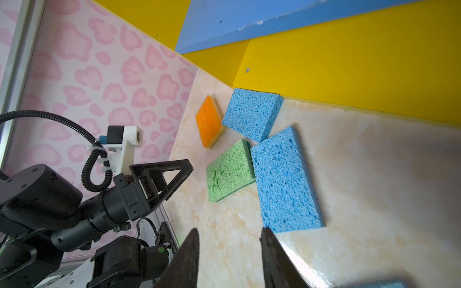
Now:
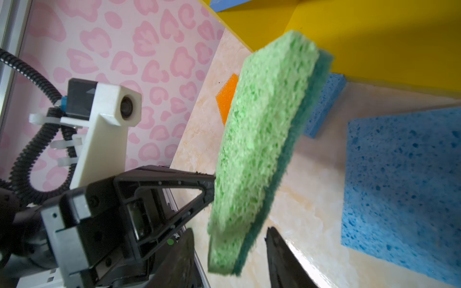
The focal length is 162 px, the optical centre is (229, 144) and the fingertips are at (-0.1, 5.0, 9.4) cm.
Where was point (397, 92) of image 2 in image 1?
[313, 106]
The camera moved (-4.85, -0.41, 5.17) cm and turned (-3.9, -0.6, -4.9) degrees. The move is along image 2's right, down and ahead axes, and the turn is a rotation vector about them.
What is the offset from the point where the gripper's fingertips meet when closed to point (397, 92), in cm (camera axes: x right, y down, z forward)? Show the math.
Match in image 1: (313, 106)
Lens distortion: small
With the camera's turn undone = (313, 106) rotated by (3.9, 0.6, 4.9) degrees = (320, 102)
Shift in x = 320 - 397 = -77 px
Pixels from centre = 320 - 229 = 91 px
Depth = (focal length * move right - pixels from centre * move ahead) / shift = (162 * (-4.85) - 91 * 5.17) / (-77) = (-785.7 - 470.47) / (-77) = -1256.17 / (-77) = 16.3 cm
Right of the camera: about 17.1 cm
Down from the camera: about -5.0 cm
Offset = (right, down, depth) - fingertips = (17.1, -5.0, 16.3) - (-0.1, 5.0, 9.4) = (17.2, -10.0, 6.9) cm
Is that point where the fingertips would close? no
